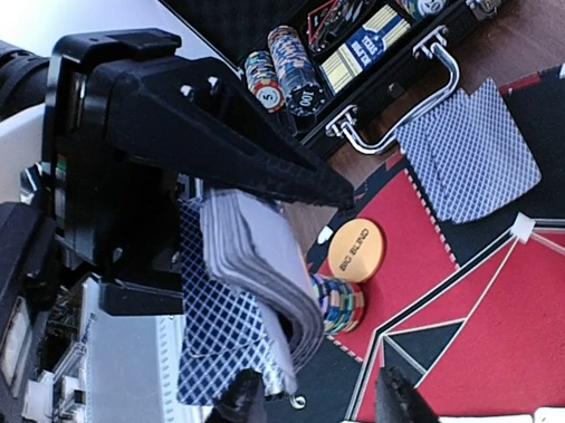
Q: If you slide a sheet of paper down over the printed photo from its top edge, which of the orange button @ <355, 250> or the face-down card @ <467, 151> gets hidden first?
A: the face-down card
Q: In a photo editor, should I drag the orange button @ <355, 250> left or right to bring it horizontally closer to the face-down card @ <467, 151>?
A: right
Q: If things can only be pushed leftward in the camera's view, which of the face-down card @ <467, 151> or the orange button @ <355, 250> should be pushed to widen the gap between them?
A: the orange button
